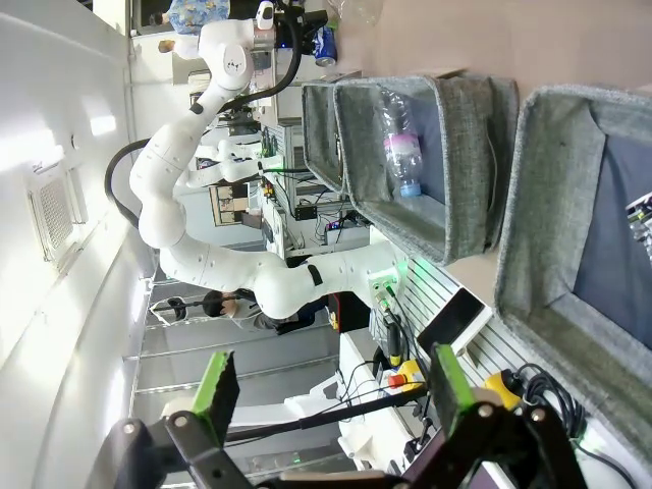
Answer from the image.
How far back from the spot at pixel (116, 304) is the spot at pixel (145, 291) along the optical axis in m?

1.06

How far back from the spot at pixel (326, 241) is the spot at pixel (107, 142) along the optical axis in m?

1.22

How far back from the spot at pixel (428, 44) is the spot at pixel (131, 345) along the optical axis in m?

3.16

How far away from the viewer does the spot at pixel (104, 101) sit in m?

3.64

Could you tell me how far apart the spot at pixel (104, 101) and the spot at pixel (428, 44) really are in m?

4.52

